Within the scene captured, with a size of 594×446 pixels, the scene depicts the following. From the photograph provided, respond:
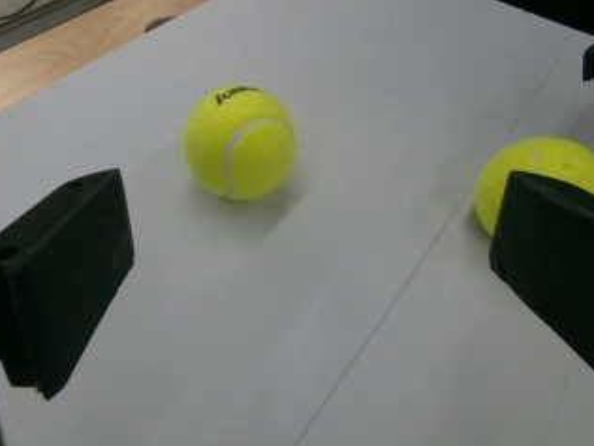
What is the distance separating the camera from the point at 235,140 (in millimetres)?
214

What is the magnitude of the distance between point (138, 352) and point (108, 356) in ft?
0.048

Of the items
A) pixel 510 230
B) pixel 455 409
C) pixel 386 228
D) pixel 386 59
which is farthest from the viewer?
pixel 386 59

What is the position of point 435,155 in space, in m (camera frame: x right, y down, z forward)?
(0.100, -0.049, 0.298)

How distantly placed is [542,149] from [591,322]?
175 mm

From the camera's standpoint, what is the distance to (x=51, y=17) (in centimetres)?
155.9

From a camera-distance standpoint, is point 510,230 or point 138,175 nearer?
point 510,230

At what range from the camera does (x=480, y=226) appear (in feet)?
0.867

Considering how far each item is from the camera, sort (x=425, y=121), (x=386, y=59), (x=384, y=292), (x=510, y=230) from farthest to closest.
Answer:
(x=386, y=59) → (x=425, y=121) → (x=384, y=292) → (x=510, y=230)

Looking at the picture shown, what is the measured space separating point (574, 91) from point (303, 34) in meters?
0.241

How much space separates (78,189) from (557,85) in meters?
0.404

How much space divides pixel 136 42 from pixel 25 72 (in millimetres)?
103

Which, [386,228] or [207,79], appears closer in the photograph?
[386,228]

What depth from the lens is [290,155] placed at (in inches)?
9.27

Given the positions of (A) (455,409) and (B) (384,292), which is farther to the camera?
(B) (384,292)

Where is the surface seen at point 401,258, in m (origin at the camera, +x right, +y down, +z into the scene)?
(0.062, 0.021, 0.245)

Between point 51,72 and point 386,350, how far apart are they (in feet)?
1.178

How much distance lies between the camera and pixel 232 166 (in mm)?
217

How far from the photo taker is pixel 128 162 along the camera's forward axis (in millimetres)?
271

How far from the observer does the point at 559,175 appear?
0.209 metres

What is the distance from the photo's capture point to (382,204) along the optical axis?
0.880ft

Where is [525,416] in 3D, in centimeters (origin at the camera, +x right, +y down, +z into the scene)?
(11.1, 9.4, 20.0)

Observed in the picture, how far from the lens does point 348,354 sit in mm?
210
